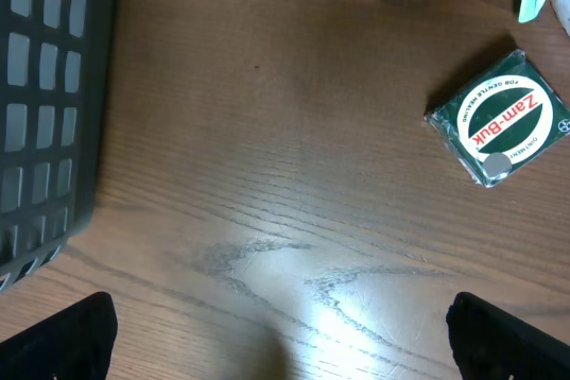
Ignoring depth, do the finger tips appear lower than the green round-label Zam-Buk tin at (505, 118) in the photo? Yes.
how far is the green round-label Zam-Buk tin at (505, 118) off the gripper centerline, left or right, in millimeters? It comes to 143 mm to the right.
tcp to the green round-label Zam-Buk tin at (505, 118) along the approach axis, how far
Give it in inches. Something like 5.6 in.
